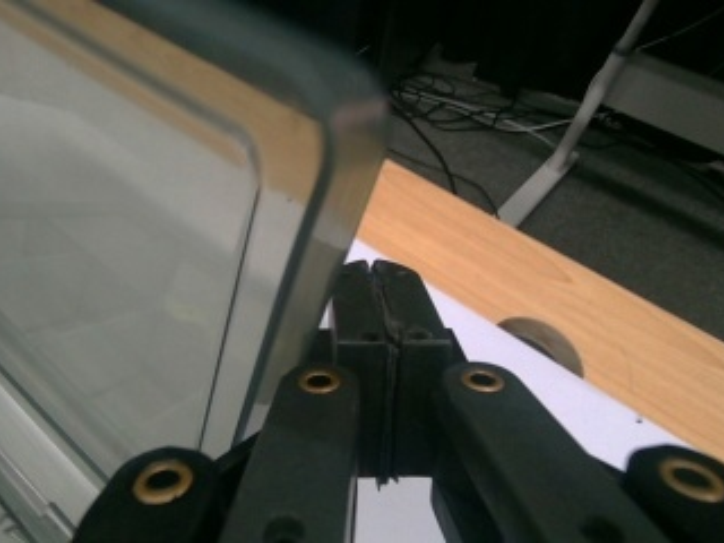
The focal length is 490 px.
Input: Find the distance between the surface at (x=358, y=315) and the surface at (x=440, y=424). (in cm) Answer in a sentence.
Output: The Euclidean distance from the surface at (x=358, y=315) to the surface at (x=440, y=424) measures 2.4 cm.
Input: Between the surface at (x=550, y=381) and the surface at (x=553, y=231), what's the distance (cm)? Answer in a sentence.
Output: The surface at (x=550, y=381) and the surface at (x=553, y=231) sit about 122.3 cm from each other.
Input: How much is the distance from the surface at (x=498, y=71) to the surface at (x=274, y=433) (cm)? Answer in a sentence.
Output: A string stretched from the surface at (x=498, y=71) to the surface at (x=274, y=433) would measure 202.9 cm.
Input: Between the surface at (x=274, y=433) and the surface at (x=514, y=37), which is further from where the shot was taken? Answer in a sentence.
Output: Given the surface at (x=514, y=37) and the surface at (x=274, y=433), the farther one from the lens is the surface at (x=514, y=37).
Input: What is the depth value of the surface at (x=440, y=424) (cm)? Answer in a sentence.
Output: Seen from the camera, the surface at (x=440, y=424) lies at a depth of 7.2 cm.
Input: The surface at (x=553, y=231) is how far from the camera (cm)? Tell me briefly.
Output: The surface at (x=553, y=231) is at a depth of 136.1 cm.
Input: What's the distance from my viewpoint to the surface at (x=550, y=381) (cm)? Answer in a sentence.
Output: From the lens, the surface at (x=550, y=381) is about 22.7 cm away.
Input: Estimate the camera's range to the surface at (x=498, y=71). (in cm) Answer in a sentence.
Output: The distance between the lens and the surface at (x=498, y=71) is 186.6 cm.
